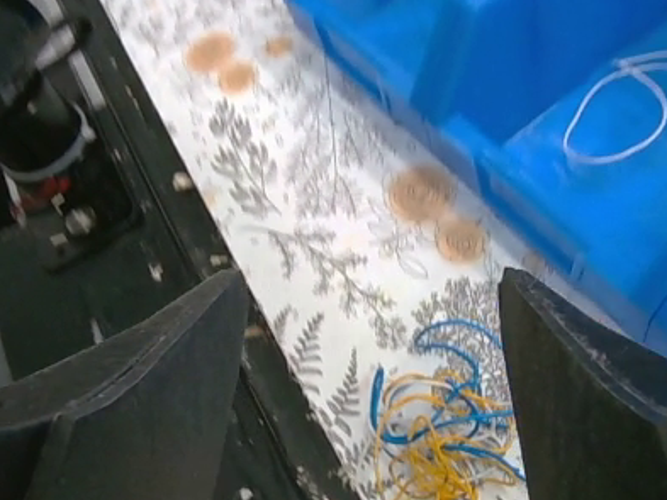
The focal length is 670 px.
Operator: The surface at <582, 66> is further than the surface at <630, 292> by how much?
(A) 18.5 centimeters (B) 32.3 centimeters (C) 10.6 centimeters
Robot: (C)
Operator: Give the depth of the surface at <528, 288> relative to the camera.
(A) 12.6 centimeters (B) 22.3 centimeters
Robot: (A)
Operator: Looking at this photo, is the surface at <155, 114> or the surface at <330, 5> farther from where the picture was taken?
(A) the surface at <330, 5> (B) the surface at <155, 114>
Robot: (B)
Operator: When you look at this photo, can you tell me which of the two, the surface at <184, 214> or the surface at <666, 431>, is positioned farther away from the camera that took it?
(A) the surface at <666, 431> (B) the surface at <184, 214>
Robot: (B)
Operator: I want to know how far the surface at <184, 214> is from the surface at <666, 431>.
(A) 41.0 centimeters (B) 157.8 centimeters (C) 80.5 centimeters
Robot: (A)
